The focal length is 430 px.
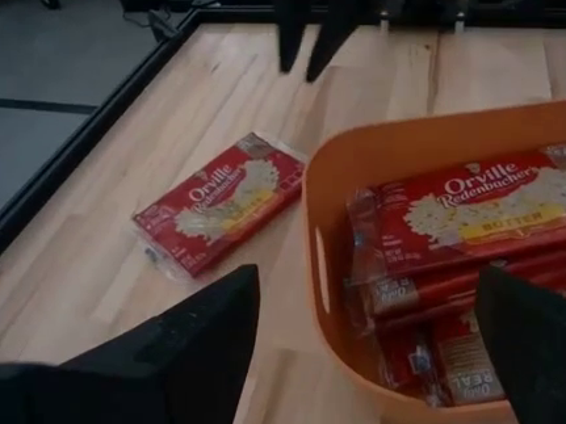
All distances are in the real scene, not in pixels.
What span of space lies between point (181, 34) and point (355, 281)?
58.2cm

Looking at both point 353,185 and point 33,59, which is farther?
point 33,59

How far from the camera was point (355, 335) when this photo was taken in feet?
0.892

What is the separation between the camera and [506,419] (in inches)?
10.46

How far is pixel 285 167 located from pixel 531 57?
0.362 meters

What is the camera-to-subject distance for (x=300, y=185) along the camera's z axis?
1.414ft

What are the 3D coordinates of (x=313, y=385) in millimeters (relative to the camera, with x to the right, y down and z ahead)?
(23, 126, 309)

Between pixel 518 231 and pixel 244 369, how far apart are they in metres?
0.202

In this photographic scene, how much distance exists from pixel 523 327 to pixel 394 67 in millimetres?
532

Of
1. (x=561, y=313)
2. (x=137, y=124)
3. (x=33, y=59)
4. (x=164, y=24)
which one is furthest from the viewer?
(x=33, y=59)

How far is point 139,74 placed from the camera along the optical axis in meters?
0.620

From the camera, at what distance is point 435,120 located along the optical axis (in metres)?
0.286

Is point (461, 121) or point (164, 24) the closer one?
point (461, 121)

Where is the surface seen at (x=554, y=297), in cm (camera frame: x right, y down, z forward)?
(5.4, 1.7, 7.9)

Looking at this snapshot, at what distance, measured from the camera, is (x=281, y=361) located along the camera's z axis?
0.325 meters

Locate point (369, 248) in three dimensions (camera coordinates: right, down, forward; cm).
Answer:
(5.6, 2.3, 26.8)

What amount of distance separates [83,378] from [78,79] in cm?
290.9

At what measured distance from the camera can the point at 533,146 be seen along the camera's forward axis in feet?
0.963

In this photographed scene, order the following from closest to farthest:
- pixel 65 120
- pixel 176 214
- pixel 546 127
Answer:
pixel 546 127 → pixel 176 214 → pixel 65 120

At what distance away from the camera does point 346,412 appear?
29.2cm

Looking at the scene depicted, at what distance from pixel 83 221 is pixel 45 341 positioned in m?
0.132

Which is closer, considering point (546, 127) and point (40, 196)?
point (546, 127)

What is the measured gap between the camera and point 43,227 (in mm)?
468
